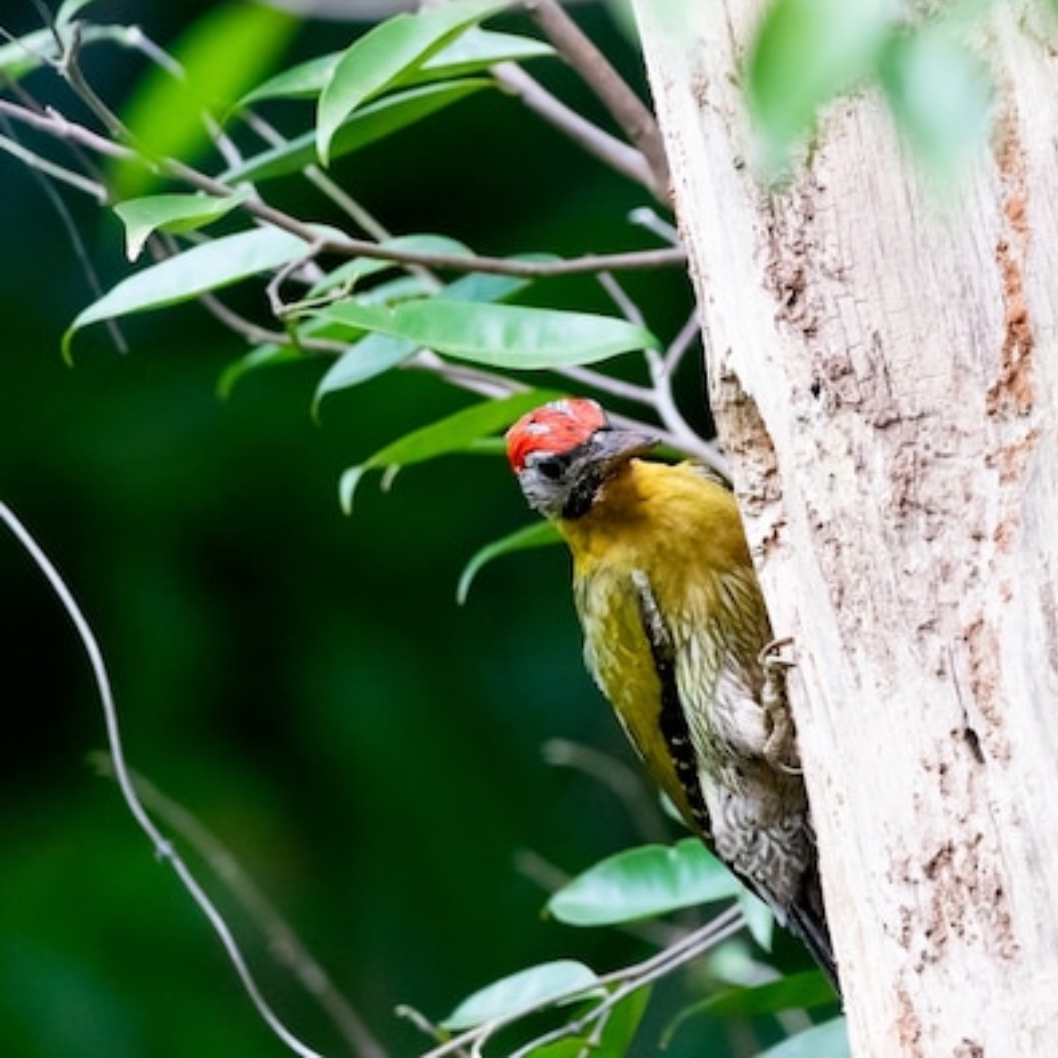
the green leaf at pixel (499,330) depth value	4 feet.
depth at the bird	5 feet.
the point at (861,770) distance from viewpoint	4 feet.
